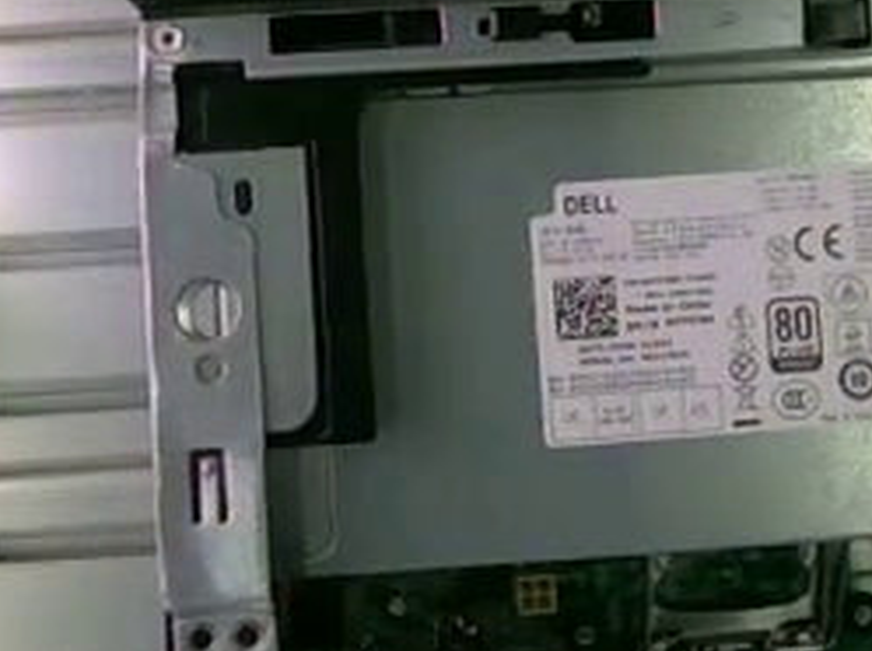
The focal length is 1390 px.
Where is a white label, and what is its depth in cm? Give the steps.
Pixel: (712, 306)
Opposite edges: (761, 173), (780, 428)
Size in the image = √((780 − 761)² + (428 − 173)²) = 256 px
True size ≈ 4.2 cm
Distance from the camera = focal length × true size ÷ size in the image = 1390 × 4.2 ÷ 256 = 22.8 cm
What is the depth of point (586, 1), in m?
0.22
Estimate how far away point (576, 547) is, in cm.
22.4
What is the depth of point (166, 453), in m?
0.21
